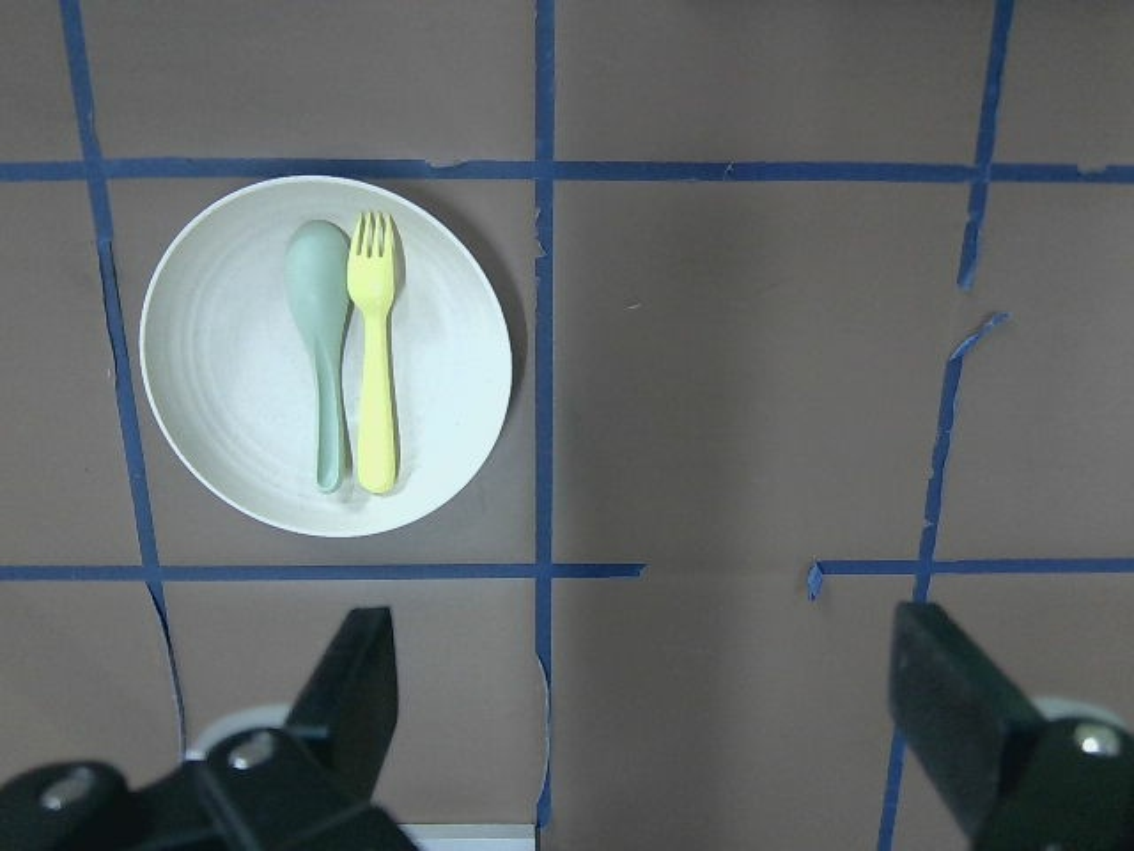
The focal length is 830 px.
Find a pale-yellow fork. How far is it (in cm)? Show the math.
Pixel: (374, 355)
Opposite edges: (373, 211), (373, 493)
Size in pixels = 493 - 211 = 282 px
Real size ≈ 15.8 cm
Distance = focal length * real size / size in pixels = 830 * 15.8 / 282 = 46.5 cm
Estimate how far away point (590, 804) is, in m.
0.567
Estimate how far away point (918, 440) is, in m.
0.498
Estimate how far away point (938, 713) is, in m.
0.125
